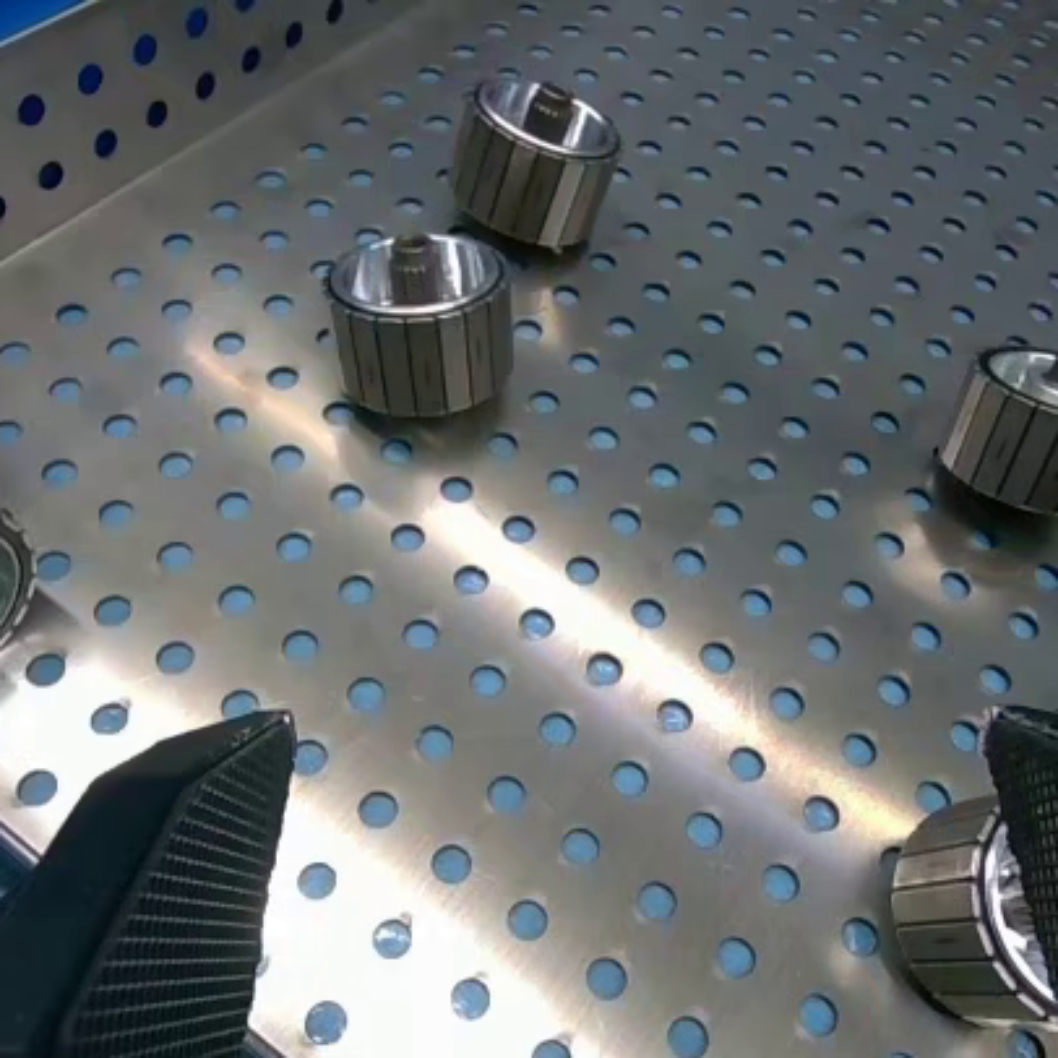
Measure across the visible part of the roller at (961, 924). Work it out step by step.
Real size ≈ 3.3 cm
Edge pixels: (929, 816), (992, 1026)
Size in pixels = √((992 - 929)² + (1026 - 816)²) = 219 px
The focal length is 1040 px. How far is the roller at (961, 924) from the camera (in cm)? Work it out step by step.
Depth = focal length × real size / size in pixels = 1040 × 3.3 / 219 = 15.7 cm
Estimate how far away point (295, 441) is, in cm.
21.1
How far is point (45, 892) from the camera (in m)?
0.067
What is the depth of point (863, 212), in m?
0.275
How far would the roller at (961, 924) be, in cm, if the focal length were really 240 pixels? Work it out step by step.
Depth = focal length × real size / size in pixels = 240 × 3.3 / 219 = 3.6 cm
